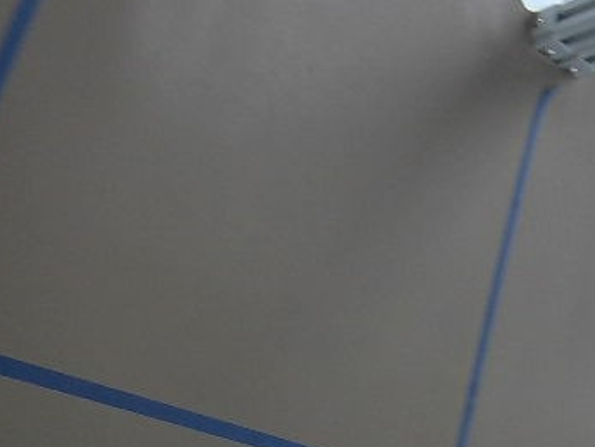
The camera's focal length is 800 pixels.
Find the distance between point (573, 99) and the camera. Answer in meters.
0.708
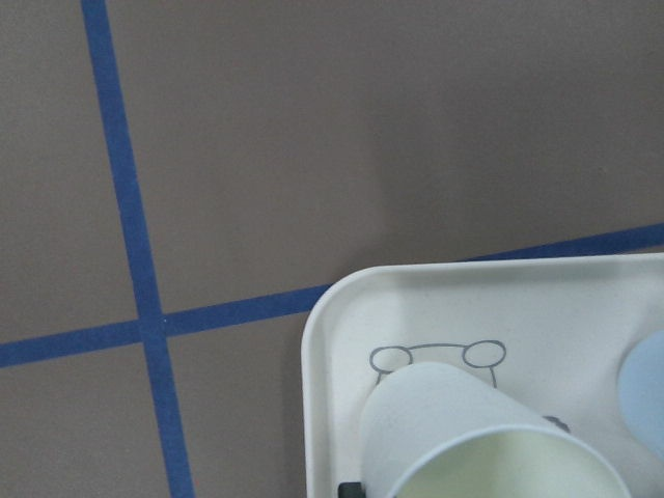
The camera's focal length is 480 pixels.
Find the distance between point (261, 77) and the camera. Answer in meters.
0.204
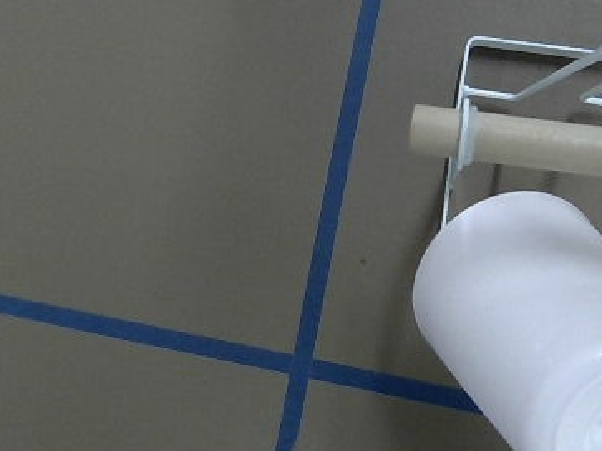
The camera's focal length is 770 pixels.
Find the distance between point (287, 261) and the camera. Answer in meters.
0.391
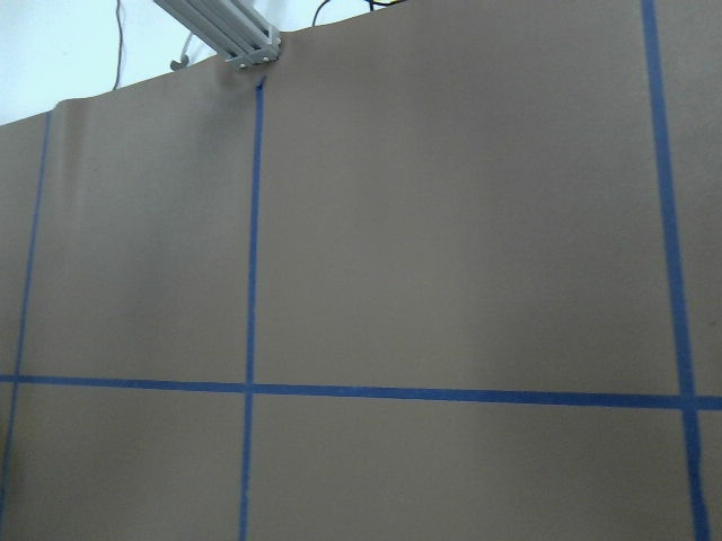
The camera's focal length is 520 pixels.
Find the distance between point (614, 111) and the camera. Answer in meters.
0.437
